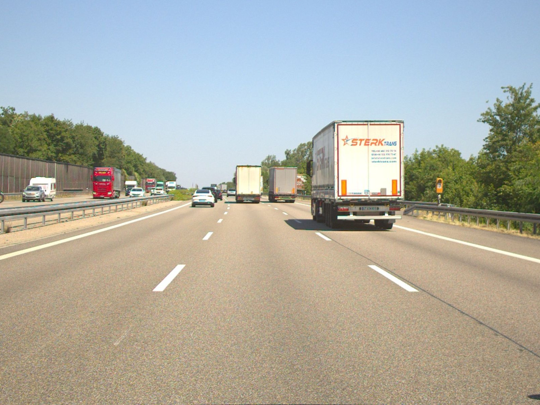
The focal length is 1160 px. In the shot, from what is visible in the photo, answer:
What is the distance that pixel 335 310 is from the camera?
46.9 ft

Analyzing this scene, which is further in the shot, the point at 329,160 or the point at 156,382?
the point at 329,160

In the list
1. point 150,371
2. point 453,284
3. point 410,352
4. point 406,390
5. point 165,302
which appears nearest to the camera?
point 406,390

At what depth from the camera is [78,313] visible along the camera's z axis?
1374 centimetres

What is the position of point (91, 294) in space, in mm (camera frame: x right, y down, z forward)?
(-2513, 1286, 16277)

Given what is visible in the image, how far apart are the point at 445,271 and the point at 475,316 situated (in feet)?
25.0

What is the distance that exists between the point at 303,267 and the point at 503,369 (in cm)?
1224

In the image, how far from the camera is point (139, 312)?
1391 cm

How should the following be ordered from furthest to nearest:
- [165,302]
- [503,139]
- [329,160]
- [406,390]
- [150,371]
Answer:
[503,139]
[329,160]
[165,302]
[150,371]
[406,390]

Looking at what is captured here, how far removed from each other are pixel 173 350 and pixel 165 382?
170 cm

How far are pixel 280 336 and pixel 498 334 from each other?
2.30m

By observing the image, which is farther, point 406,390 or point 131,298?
point 131,298

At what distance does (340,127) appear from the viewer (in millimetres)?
44272

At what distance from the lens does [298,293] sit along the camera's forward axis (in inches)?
657

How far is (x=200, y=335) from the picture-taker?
11.9m

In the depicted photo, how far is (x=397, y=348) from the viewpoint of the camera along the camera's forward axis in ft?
35.9

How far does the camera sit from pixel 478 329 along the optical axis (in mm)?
12524

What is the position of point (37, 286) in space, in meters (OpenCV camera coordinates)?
(-3.52, 1.26, 17.52)

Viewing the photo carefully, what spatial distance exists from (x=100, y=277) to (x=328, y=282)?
3846 mm

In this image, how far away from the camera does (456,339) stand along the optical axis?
38.4 feet

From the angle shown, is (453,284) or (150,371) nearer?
(150,371)

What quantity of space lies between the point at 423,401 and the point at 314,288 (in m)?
9.20

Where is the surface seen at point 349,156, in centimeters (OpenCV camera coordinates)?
(280, -161, 4101)
